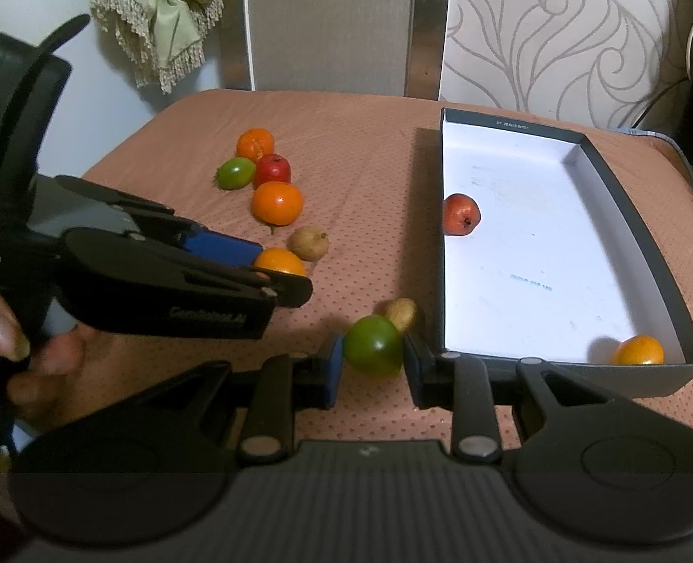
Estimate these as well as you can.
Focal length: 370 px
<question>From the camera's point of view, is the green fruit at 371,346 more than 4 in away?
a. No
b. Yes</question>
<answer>b</answer>
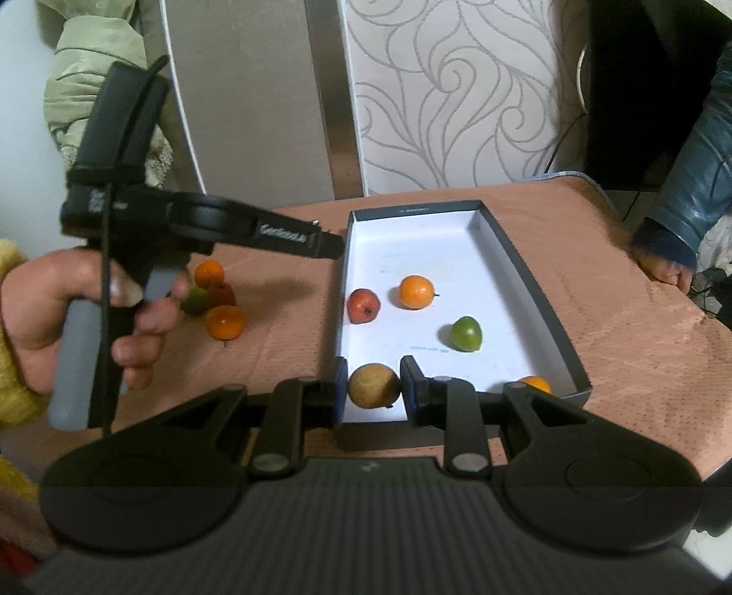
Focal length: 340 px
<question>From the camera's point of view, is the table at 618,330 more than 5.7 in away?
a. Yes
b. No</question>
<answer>a</answer>
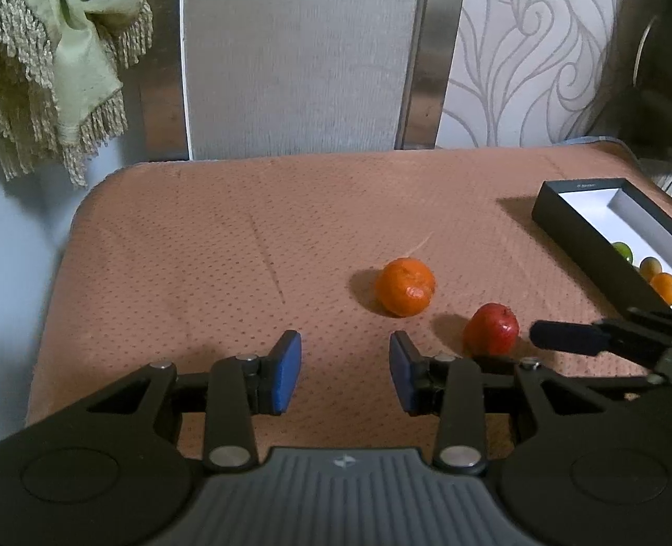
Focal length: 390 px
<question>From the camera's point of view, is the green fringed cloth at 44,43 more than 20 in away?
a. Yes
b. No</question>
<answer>b</answer>
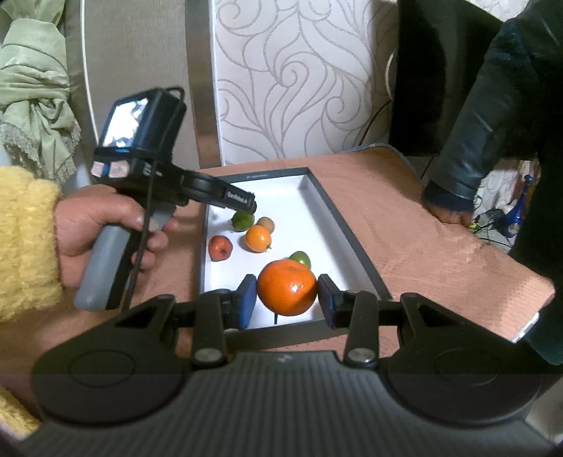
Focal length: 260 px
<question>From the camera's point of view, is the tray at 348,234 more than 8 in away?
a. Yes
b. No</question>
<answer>a</answer>
